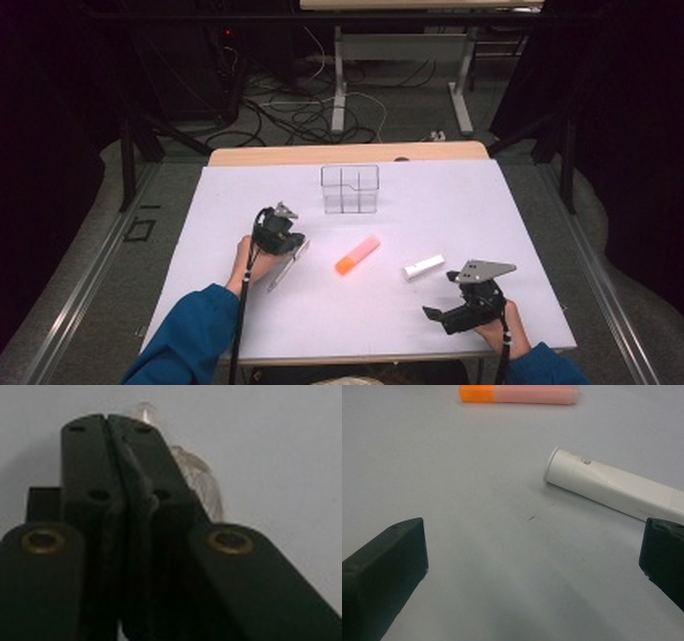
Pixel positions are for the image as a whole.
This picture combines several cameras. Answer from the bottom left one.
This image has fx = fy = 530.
Could you estimate how far pixel (301,410) is from the camera?
A. 1.0in
B. 5.1in
C. 1.8in
D. 3.0in
B.
For this image, is the camera closer to pixel (121,500) or not, when compared with pixel (20,415)?
A. Yes
B. No
A.
Going by depth from the camera, is pixel (306,537) the nearer one relative to pixel (289,588)?
A. Yes
B. No
B.
For the log: distance between pixel (289,588) and pixel (152,598)?
A. 2.2in
B. 3.5in
C. 1.3in
D. 0.8in
D.
Distance from camera: which is greater, pixel (152,598) or pixel (72,417)?
A. pixel (72,417)
B. pixel (152,598)
A.
Distance between pixel (72,417) and pixel (20,415) please
0.5in
